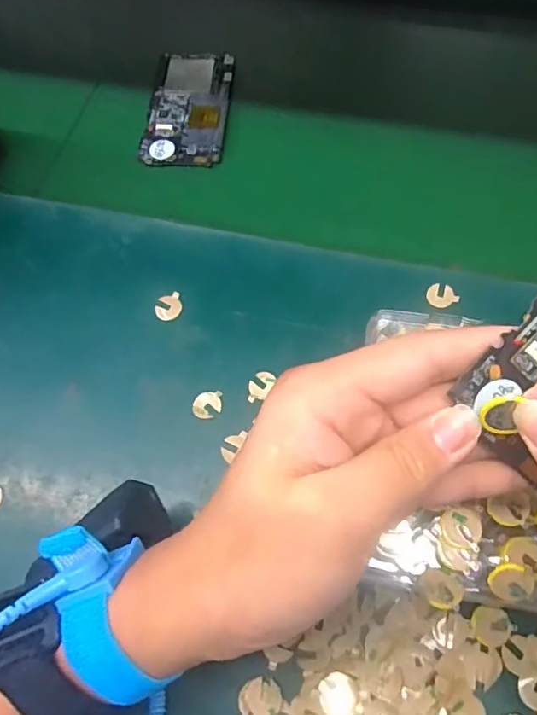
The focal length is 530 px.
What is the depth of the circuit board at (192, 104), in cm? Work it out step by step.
Endpoints: (186, 55), (186, 166)
Physical span ≈ 9.4 cm
Span in pixels = 166 - 55 = 111 px
Distance from the camera = focal length · physical span / span in pixels = 530 · 9.4 / 111 = 44.9 cm
